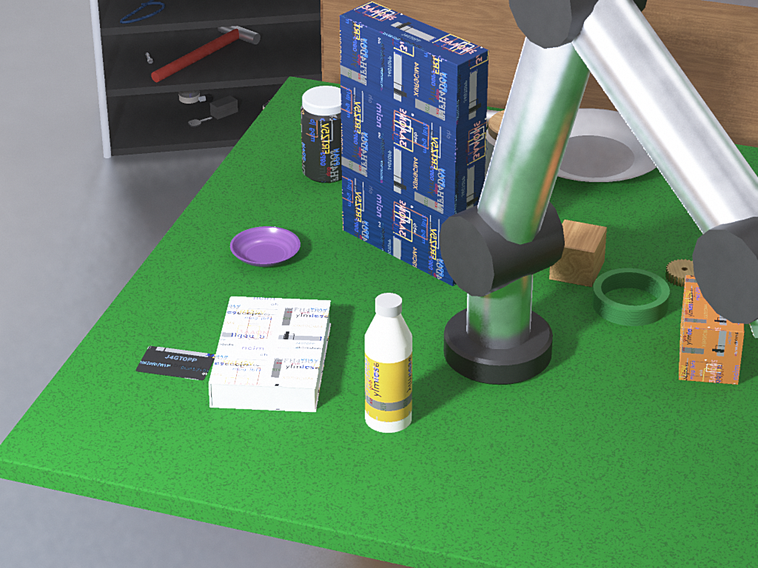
The card at <175, 362> is how far from the camera, in feet? Answer in JSON. -> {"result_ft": 7.9}
Find the depth of the block at <580, 254>. Answer in feet. Answer in JSON. -> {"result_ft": 8.3}
Compared to the point at <402, 421>, how much farther from the lens is the point at <617, 140>, in feet? Answer in JSON. -> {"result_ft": 1.8}
Which is the far one, the point at <399, 112> or the point at <82, 41>? Answer in JSON. -> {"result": "point at <82, 41>"}
i need the depth for the bottle at <388, 367>
Answer in feet. Answer in JSON. -> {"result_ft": 7.4}
Not the pixel distance, the real one: how far is the gear at <679, 271> from the block at <580, 254>, in feet? Answer in JSON. -> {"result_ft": 0.4}
